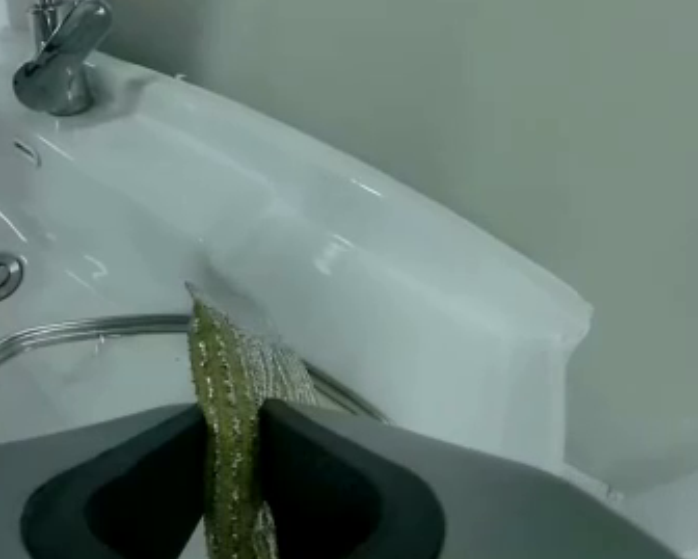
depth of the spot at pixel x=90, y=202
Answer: 198 millimetres
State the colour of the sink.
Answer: White
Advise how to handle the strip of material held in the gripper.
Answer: Grip it gently and avoid snagging it
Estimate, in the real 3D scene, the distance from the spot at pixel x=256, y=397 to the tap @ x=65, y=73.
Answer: 260 millimetres
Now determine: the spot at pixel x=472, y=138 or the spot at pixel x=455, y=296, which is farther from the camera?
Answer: the spot at pixel x=472, y=138
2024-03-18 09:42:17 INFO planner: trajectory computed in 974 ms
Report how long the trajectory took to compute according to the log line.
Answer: The trajectory took 974 ms to compute.
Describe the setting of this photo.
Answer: It shows a white sink basin with a tap, set against a plain wall.
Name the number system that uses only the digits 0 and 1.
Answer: Binary
